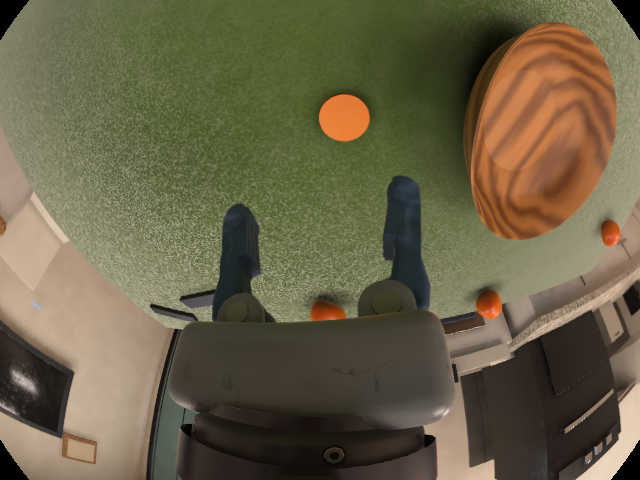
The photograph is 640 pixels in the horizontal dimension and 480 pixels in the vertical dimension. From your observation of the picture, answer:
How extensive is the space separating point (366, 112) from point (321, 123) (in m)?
0.05

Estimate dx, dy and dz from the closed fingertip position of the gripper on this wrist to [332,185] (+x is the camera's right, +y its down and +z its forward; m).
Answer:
(0.018, -0.056, 0.185)

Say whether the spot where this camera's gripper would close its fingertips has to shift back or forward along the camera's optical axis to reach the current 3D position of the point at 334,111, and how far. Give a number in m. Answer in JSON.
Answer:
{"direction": "forward", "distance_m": 0.099}

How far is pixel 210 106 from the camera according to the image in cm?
22.2

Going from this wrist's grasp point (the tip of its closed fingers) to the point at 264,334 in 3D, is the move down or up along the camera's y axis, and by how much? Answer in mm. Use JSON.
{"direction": "down", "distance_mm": 42}

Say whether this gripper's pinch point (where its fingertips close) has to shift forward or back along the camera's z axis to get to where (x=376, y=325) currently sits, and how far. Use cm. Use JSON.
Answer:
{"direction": "back", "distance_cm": 7.6}

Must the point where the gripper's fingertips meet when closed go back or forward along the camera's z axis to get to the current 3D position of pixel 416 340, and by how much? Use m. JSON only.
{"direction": "back", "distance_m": 0.081}

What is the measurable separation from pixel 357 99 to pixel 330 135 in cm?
5.3

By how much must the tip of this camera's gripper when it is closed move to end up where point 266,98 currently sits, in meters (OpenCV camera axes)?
(-0.060, -0.142, 0.099)

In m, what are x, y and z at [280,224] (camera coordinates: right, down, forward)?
(-0.063, -0.025, 0.361)

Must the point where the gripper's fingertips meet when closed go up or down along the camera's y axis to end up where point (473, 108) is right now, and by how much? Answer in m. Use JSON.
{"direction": "up", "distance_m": 0.105}

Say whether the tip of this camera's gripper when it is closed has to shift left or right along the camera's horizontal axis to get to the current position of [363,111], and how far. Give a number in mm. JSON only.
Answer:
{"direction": "right", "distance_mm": 48}

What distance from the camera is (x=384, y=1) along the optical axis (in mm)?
132

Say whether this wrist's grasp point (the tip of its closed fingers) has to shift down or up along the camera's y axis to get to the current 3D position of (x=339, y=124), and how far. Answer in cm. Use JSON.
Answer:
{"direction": "up", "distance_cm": 11.0}

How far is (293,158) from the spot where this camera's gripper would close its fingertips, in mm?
181

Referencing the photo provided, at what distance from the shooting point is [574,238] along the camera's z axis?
0.35 metres

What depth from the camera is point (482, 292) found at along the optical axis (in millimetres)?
502

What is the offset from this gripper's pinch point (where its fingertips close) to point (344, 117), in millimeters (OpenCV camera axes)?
(28, -115, 103)

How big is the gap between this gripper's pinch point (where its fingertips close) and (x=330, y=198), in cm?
20.6

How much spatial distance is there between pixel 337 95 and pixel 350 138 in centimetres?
5.4
